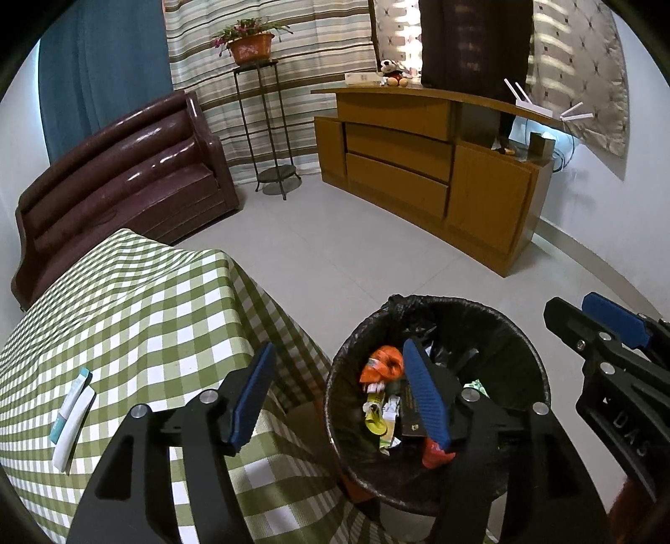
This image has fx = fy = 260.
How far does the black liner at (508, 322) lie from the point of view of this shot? I'd estimate 22.9 cm.
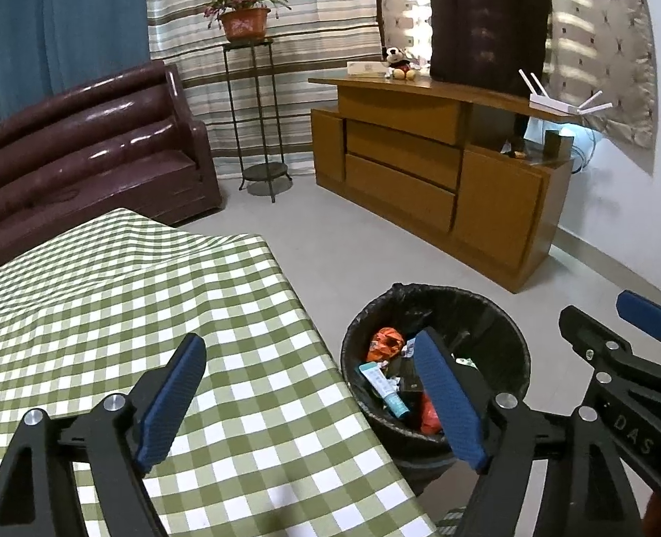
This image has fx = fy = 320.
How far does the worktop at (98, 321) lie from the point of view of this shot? I'd estimate 26.3 cm.
